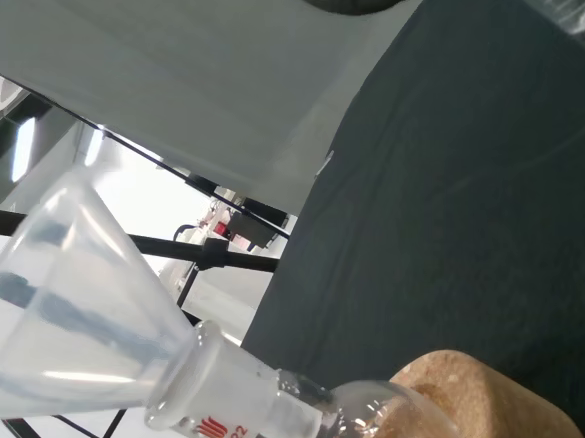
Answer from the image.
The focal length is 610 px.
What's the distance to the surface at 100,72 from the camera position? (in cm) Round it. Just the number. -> 194
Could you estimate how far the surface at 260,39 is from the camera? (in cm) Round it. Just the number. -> 171
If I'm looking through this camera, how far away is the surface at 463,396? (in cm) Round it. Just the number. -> 15
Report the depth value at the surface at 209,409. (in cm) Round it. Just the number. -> 13
